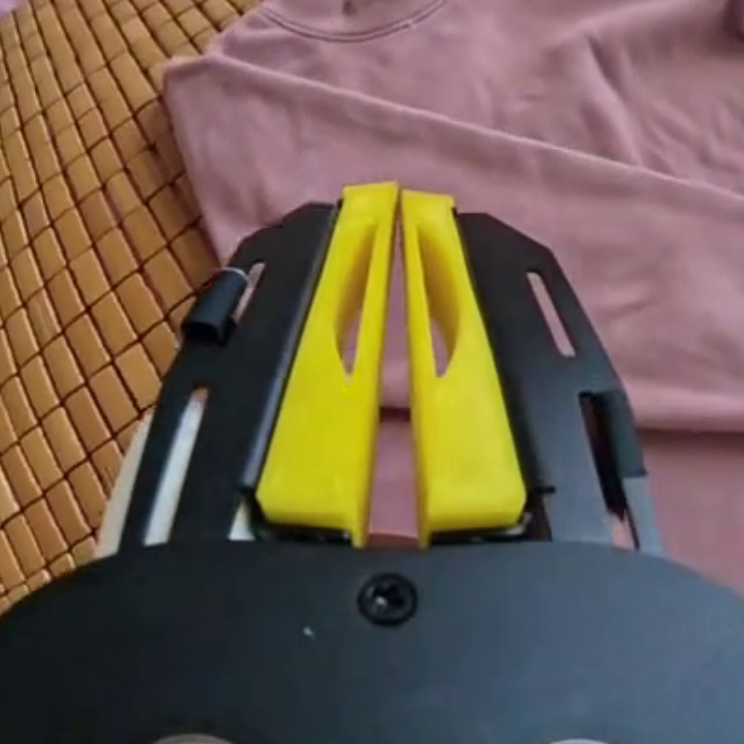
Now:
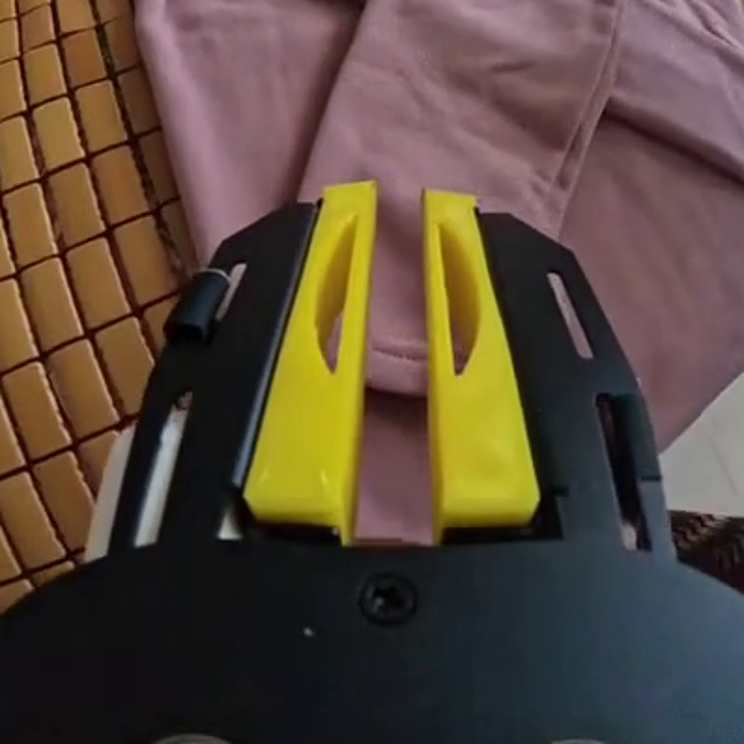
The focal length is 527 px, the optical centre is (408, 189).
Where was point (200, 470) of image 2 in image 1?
on the gripper
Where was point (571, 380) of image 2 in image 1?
on the gripper
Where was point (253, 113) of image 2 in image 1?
hidden
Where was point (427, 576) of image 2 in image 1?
on the gripper
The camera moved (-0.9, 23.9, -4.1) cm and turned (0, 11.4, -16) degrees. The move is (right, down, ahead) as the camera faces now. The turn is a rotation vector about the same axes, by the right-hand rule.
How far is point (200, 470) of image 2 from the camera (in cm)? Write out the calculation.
Match in image 1: it moves with the camera, so can't triangulate
Depth by eye ≈ 6.3 cm
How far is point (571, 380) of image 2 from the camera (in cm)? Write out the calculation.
Match in image 1: it moves with the camera, so can't triangulate
Depth by eye ≈ 7.7 cm
